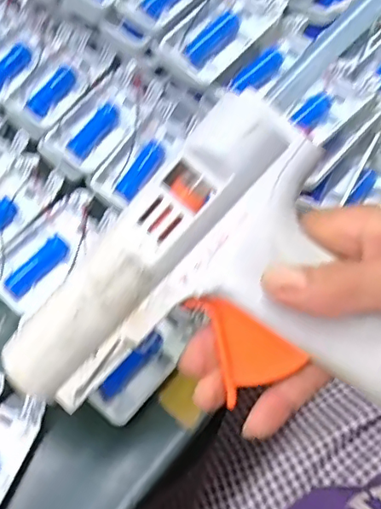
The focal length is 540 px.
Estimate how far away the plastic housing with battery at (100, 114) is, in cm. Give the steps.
Edge pixels: (54, 167), (150, 74)
Actual span ≈ 9.7 cm
Span in the image = sqrt((150 - 54)^2 + (167 - 74)^2) = 134 px
Depth = focal length * actual span / span in the image = 540 * 9.7 / 134 = 39.1 cm
